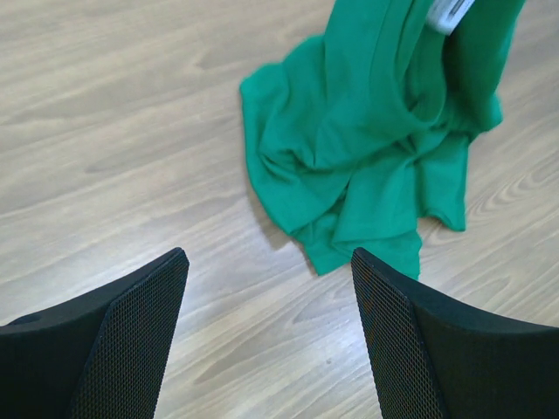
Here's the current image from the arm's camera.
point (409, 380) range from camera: 0.084 meters
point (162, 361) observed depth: 0.119 meters
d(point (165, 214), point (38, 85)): 0.178 meters
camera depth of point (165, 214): 0.319 meters
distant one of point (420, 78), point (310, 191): Point (310, 191)
